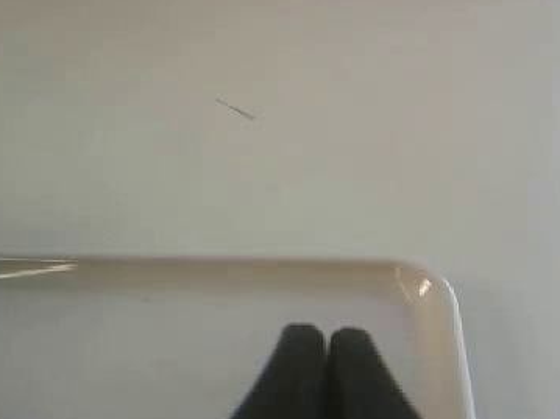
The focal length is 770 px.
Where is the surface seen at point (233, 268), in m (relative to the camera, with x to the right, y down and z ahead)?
(-0.022, 0.027, 0.361)

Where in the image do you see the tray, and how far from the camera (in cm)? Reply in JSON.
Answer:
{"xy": [439, 299], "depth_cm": 33.4}

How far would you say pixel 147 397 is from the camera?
0.311m

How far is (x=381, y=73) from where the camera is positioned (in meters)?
0.507

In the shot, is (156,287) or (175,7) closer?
(156,287)

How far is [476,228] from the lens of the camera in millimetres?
374

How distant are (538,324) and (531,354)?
0.017 metres

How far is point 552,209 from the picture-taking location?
381 mm

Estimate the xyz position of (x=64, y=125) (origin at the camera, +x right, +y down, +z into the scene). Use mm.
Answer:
(-133, -53, 484)

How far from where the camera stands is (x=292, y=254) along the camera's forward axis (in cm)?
37.0

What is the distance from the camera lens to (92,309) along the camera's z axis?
352mm

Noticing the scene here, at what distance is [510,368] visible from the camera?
30.5cm

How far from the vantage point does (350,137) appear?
44.7 centimetres

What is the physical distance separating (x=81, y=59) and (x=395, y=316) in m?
0.332

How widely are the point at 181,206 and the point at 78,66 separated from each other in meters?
0.194

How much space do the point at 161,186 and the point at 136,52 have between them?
17.4 centimetres

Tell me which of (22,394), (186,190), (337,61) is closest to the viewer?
(22,394)

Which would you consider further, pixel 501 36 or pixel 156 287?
pixel 501 36
